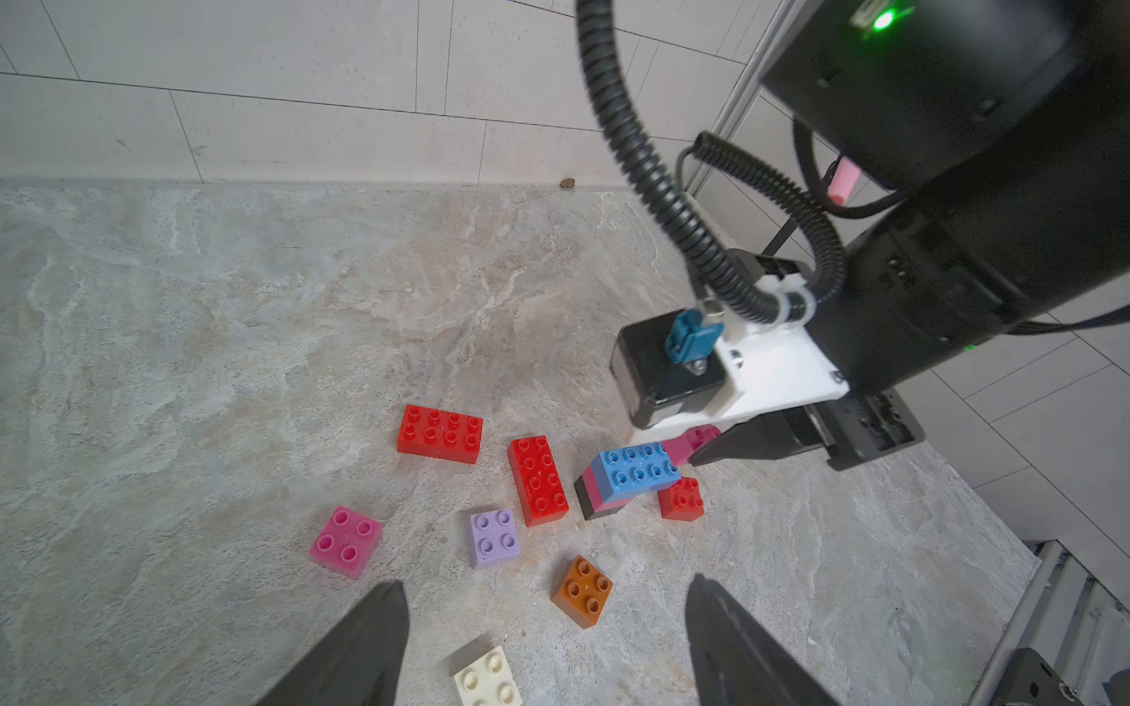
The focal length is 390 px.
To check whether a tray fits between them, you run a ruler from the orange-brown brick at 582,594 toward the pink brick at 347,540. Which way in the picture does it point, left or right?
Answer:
left
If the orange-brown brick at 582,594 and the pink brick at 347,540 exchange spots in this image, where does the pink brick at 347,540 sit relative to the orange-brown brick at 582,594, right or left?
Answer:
right
